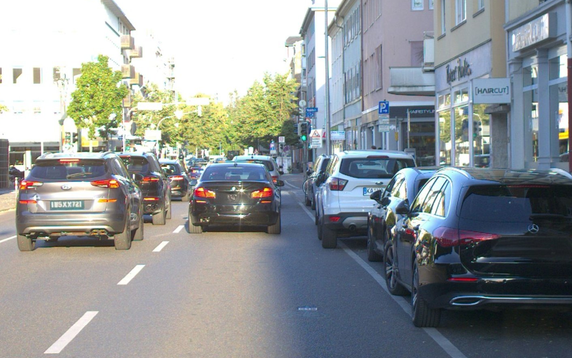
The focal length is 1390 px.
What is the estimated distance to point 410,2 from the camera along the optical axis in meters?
65.7

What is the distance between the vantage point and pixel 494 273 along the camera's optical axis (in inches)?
461

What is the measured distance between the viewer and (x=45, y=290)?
53.6 ft

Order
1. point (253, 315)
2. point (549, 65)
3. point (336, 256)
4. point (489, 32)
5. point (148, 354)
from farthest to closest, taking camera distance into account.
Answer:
point (489, 32) → point (549, 65) → point (336, 256) → point (253, 315) → point (148, 354)

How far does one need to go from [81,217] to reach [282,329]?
10.4m

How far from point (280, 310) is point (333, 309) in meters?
0.56

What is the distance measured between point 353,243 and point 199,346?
541 inches

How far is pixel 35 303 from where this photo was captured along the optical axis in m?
14.6

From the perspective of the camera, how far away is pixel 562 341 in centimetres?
1197

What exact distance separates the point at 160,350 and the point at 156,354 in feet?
0.95

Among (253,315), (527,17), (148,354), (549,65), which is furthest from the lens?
(527,17)

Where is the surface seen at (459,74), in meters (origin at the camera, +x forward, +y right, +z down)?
(44.39, 5.54, -3.32)

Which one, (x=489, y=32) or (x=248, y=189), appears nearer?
(x=248, y=189)

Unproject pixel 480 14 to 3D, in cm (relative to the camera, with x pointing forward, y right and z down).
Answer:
(3959, 553, -464)

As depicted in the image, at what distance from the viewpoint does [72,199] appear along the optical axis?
22584mm

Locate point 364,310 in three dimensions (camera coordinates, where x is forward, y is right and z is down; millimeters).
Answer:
(14168, 800, 1330)

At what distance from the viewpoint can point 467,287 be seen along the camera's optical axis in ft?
38.2

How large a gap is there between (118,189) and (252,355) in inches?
470

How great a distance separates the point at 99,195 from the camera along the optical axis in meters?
22.6

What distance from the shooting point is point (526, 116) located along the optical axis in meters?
33.1

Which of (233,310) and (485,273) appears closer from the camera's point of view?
(485,273)

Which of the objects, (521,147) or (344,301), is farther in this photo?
(521,147)

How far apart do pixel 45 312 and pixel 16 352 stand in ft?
9.07
